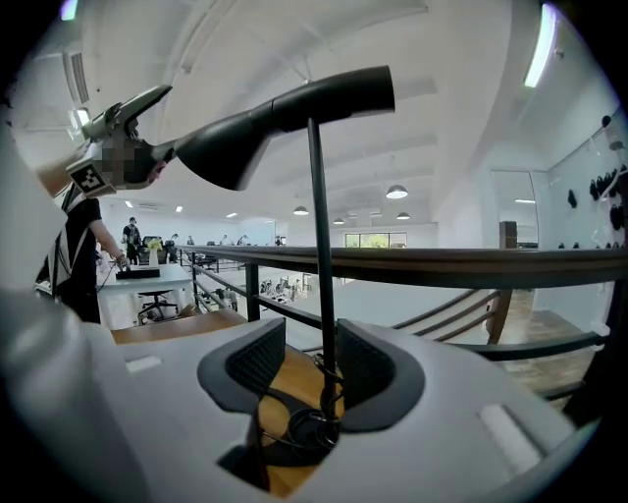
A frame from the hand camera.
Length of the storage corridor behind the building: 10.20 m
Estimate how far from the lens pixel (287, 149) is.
3.7 m.
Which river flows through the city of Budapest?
The Danube
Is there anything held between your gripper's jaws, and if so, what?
A thin black upright pole
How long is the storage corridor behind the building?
10.20 m
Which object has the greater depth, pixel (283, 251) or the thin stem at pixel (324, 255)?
Pixel (283, 251).
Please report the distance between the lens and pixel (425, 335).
1.3 m.
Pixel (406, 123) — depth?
2.3 m.
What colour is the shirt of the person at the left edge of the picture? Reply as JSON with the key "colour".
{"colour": "black"}
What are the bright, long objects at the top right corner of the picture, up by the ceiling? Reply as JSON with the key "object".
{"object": "ceiling light"}
